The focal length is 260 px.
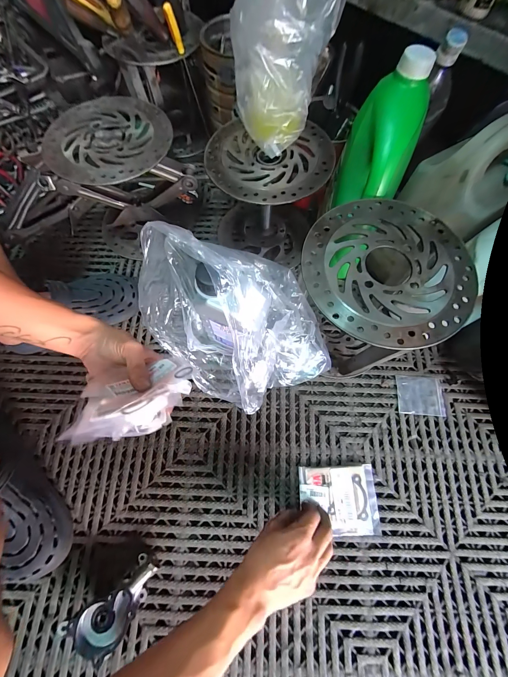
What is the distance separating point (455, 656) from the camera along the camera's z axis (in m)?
0.376

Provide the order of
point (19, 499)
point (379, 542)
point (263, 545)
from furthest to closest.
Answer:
point (379, 542)
point (19, 499)
point (263, 545)

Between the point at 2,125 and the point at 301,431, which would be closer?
the point at 301,431

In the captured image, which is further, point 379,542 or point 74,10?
point 74,10

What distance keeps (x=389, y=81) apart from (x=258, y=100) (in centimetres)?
17.7

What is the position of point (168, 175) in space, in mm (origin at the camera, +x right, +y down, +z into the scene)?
(-165, -317, 503)

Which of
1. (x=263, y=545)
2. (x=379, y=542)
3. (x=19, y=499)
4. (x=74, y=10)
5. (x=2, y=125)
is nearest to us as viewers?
(x=263, y=545)

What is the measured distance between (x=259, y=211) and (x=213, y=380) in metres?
0.372

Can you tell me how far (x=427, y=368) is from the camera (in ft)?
1.678

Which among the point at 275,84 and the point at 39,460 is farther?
the point at 39,460

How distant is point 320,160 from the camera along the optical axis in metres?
0.428

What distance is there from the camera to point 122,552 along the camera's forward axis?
0.410m

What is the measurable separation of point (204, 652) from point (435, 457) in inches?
17.19

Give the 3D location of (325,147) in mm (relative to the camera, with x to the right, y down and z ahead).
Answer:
(123, -327, 442)

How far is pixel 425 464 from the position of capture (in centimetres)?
45.8

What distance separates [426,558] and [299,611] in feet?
0.712

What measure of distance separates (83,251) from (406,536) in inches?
33.68

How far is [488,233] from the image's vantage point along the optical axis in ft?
1.229

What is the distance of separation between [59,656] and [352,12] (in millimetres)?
1106

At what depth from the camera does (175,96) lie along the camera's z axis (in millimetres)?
873

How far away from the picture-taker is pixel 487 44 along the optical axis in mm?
364

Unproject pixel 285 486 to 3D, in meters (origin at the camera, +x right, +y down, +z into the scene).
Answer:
(0.054, 0.255, 0.445)

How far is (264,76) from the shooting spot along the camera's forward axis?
35.6 centimetres
